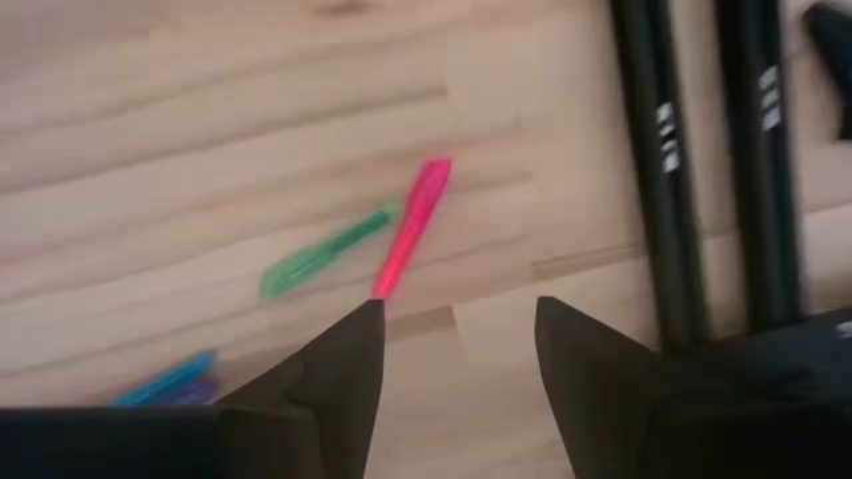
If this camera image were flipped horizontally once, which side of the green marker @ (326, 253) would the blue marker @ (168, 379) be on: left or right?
right
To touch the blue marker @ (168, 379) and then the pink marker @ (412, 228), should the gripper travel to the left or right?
right
